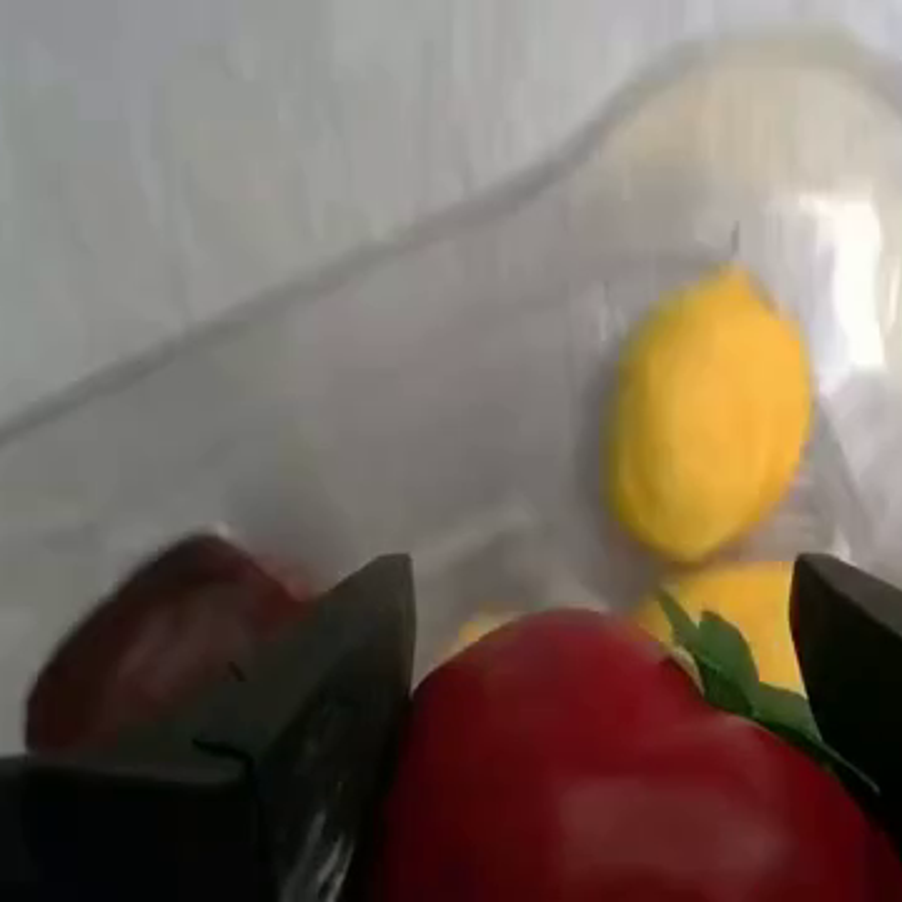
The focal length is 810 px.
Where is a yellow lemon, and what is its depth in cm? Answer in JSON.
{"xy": [710, 392], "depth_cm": 18.9}
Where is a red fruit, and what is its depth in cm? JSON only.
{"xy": [587, 787], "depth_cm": 7.0}
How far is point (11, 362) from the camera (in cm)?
27.4
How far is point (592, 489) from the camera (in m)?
0.242
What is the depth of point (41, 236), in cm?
27.2
